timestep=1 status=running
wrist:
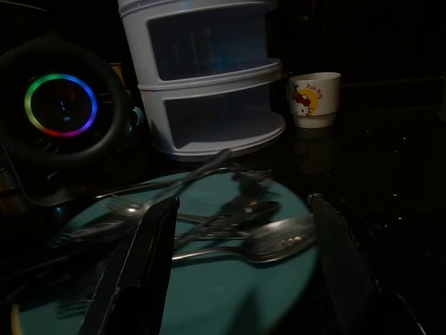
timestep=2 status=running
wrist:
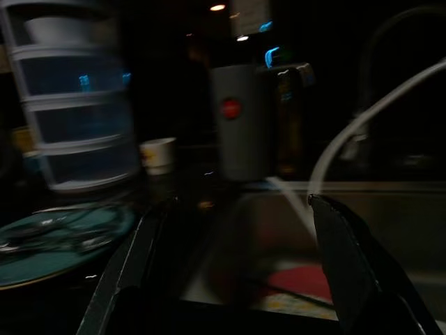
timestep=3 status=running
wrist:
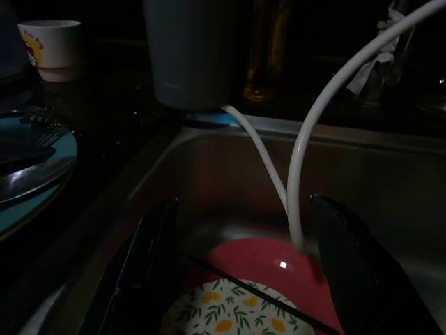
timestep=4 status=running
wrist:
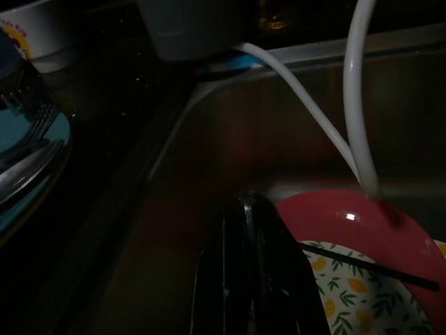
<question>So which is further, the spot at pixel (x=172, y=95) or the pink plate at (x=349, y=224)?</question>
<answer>pink plate at (x=349, y=224)</answer>
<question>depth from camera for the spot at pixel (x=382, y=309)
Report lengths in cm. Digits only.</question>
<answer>26.3</answer>
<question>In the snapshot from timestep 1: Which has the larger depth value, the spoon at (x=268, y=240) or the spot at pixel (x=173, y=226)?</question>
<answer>spoon at (x=268, y=240)</answer>
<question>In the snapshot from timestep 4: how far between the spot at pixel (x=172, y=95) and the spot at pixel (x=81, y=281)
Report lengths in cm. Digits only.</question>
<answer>19.0</answer>
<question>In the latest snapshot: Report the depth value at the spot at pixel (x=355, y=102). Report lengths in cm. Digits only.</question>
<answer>17.0</answer>
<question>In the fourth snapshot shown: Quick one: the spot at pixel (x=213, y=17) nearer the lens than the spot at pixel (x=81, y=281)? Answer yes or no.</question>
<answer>no</answer>
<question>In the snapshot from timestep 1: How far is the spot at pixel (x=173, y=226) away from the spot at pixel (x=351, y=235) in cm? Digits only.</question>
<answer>5.7</answer>
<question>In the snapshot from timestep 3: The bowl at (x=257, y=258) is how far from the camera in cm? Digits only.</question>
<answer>41.2</answer>
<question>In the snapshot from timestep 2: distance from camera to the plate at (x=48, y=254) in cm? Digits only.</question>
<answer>36.9</answer>
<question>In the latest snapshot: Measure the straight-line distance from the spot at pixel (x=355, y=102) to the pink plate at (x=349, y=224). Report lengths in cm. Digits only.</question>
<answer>20.9</answer>
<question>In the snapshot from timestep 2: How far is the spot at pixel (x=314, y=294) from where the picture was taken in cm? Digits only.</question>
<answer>53.0</answer>
